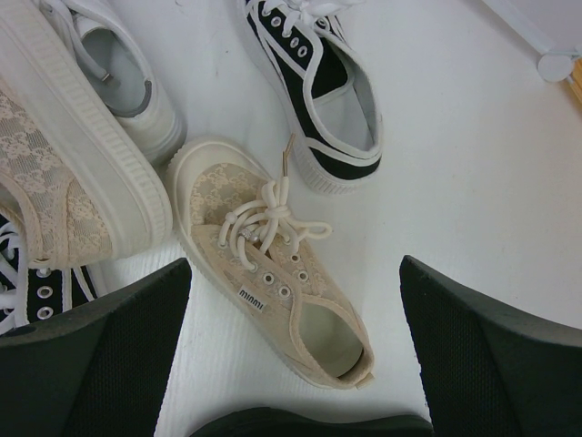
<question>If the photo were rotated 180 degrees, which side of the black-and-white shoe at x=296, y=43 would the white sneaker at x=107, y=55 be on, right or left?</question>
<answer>Right</answer>
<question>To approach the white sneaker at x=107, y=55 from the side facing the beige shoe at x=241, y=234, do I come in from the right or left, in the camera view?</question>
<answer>Right</answer>
